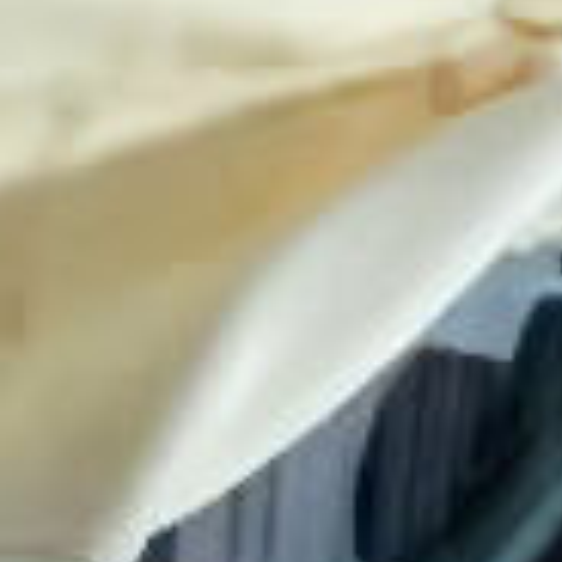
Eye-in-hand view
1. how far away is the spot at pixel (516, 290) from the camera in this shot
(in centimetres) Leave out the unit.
87.4
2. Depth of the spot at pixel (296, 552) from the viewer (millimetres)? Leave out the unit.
644
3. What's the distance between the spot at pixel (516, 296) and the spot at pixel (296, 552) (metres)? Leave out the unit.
0.287
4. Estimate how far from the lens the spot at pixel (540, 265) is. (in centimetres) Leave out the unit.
90.0
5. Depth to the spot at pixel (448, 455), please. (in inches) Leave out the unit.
32.3
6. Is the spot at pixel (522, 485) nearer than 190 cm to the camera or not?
yes
